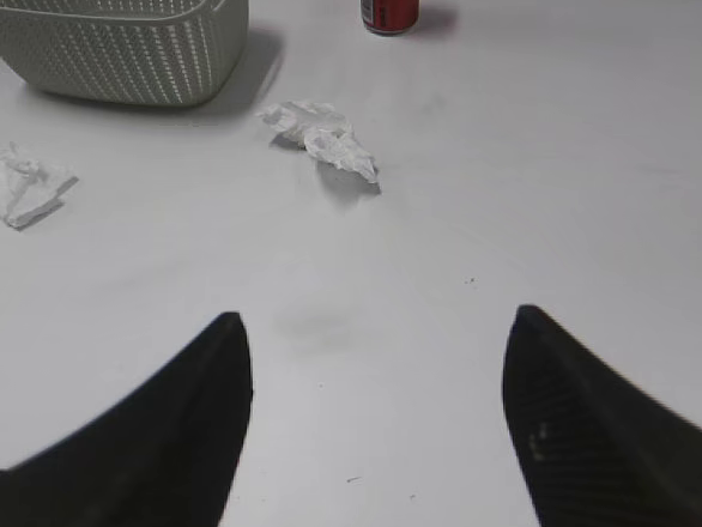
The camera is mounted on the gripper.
what correction lines the end effector up with the basket at x=115, y=35? horizontal and vertical
left: 7 inches, up: 1 inch
Say how far the tool tip is from the paper at x=313, y=125.
15 inches
The basket at x=115, y=35 — how far ahead of the fingertips along the approach axis?
14 inches
